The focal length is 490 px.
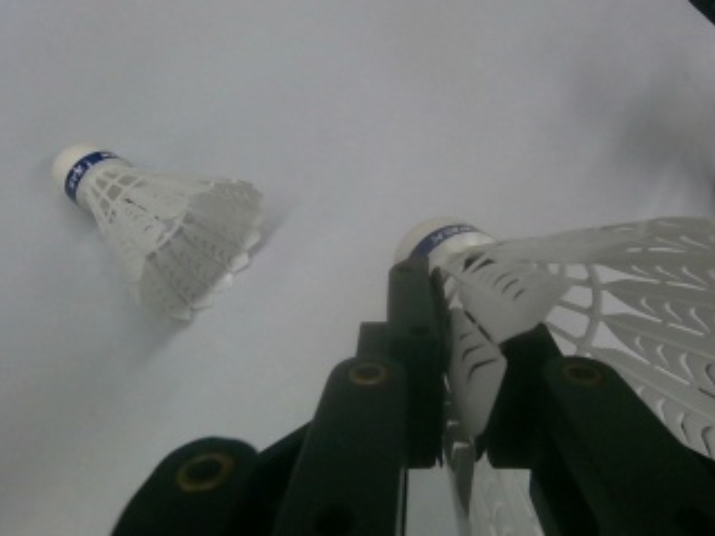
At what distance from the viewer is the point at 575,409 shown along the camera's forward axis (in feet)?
0.20

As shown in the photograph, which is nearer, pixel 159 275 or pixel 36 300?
pixel 159 275

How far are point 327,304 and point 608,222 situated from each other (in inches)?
7.52

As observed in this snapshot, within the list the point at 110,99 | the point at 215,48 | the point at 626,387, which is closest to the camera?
the point at 626,387

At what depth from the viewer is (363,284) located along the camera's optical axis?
240 mm

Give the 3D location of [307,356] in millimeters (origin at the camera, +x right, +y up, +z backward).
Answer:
(-22, -40, -223)

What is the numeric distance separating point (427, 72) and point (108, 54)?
17.2cm

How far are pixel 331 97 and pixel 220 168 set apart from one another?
0.08 m

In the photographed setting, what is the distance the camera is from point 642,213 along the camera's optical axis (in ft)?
1.00

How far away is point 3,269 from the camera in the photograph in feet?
0.67

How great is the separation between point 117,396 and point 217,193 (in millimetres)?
91

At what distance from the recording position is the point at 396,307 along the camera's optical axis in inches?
3.59

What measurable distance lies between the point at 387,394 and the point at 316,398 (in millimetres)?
156

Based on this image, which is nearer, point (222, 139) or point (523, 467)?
point (523, 467)

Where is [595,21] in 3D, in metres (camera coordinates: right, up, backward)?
(0.182, 0.189, -0.354)

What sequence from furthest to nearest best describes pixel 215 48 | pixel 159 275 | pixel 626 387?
pixel 215 48, pixel 159 275, pixel 626 387

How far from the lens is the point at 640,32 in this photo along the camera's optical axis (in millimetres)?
364

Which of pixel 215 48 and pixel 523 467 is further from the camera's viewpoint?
pixel 215 48

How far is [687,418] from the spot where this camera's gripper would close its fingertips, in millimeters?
97

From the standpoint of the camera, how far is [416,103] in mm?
285

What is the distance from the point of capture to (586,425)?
0.195ft

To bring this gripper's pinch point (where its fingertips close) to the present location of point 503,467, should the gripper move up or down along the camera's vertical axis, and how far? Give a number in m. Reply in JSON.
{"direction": "down", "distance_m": 0.025}

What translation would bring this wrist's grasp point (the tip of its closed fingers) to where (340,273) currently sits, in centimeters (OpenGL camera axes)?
(-2.7, 0.5, -12.7)

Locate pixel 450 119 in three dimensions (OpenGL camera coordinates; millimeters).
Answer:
(56, 89, -287)

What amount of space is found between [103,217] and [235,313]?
0.07m

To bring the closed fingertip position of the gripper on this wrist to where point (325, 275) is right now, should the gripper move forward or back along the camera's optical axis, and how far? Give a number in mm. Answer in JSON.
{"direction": "forward", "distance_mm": 125}

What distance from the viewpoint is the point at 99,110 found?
0.23m
